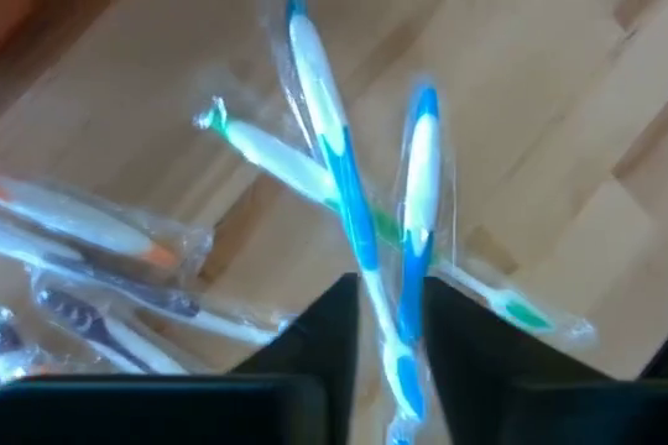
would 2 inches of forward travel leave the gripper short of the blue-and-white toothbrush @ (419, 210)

yes

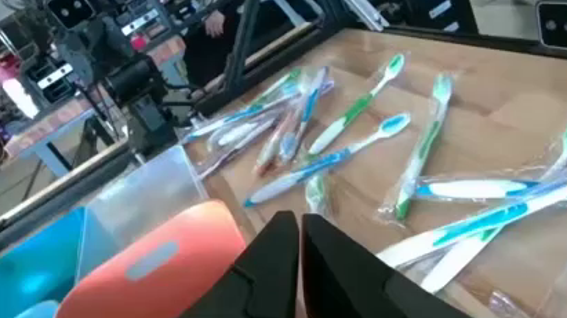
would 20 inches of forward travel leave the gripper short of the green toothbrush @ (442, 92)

no

